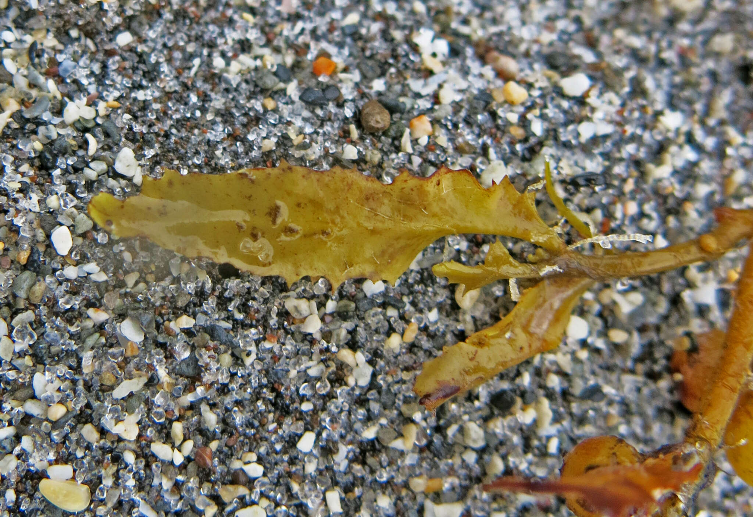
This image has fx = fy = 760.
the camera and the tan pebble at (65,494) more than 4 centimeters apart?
Yes
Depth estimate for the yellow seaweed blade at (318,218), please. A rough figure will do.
Approximately 6 centimeters
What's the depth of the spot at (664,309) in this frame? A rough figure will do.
Approximately 7 centimeters
